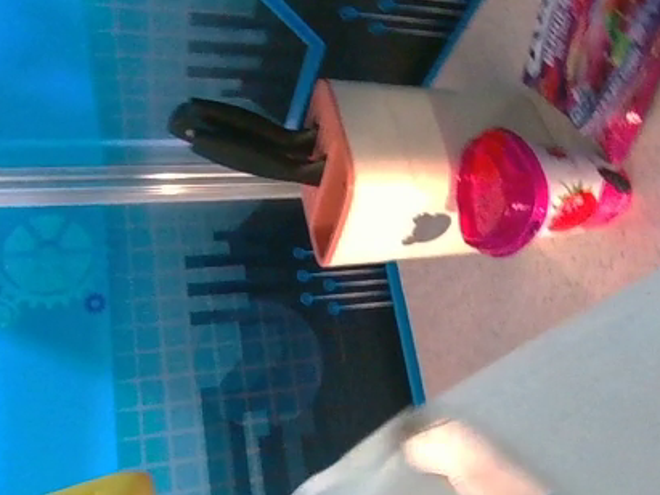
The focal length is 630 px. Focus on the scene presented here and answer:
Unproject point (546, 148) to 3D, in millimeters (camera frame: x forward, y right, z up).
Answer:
(467, 162, 74)

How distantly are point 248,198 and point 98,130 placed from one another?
0.779 ft

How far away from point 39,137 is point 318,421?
1.741ft

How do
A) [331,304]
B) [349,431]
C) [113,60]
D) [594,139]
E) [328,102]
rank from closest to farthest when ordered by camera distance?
[594,139], [328,102], [113,60], [349,431], [331,304]

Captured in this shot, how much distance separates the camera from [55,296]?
850mm

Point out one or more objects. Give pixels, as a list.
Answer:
- white box (638, 457)

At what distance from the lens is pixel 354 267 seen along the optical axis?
979mm

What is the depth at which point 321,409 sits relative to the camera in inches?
34.55

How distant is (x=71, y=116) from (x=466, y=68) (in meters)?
0.490

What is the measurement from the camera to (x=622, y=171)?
0.476 metres

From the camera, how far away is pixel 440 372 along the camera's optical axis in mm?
801

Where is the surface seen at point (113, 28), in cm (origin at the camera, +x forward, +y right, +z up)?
(68.1, -23.0, 23.2)

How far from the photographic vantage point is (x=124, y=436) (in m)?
0.801

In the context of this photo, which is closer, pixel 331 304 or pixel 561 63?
pixel 561 63

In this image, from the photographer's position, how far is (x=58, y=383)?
807 millimetres

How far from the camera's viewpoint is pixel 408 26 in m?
0.738

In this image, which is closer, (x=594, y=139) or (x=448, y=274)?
(x=594, y=139)

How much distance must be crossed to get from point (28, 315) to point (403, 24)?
0.602 metres
